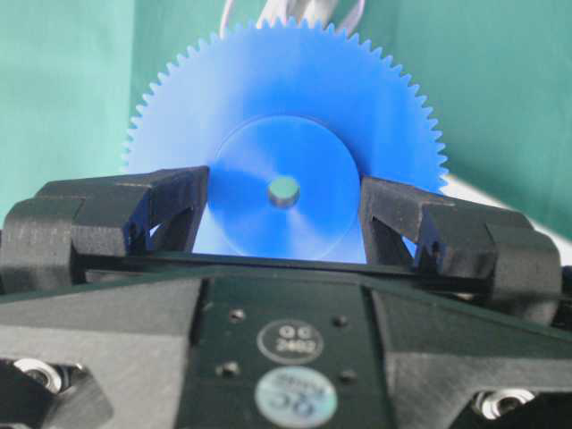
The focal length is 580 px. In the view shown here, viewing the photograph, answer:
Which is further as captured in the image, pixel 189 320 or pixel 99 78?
pixel 99 78

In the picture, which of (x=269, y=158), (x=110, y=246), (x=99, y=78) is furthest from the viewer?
(x=99, y=78)

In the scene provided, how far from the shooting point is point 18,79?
0.30 metres

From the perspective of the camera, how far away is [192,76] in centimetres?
17.5

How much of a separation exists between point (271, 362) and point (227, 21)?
0.26m

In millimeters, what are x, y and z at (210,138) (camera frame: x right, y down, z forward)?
(-22, -26, 179)

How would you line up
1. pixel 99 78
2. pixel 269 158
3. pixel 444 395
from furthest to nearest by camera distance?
1. pixel 99 78
2. pixel 269 158
3. pixel 444 395

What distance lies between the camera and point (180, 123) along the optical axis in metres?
0.18

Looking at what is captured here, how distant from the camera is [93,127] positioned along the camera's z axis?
0.31 metres

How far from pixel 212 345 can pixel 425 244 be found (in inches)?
2.59

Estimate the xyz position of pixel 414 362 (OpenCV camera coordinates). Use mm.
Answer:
(19, 20, 84)

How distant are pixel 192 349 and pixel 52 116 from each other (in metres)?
0.26

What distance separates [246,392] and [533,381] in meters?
0.04

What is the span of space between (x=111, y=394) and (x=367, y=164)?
0.387ft

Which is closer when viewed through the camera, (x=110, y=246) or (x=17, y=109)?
(x=110, y=246)

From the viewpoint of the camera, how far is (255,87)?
176mm

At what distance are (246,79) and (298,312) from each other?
0.338ft

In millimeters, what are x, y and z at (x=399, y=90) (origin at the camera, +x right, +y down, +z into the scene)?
(36, -40, 177)

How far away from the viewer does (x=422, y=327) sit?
9.0 centimetres

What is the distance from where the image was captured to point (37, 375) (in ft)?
0.33

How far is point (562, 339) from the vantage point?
3.60 inches

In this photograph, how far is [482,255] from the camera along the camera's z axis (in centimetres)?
11.6

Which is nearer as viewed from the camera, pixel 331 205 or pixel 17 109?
pixel 331 205
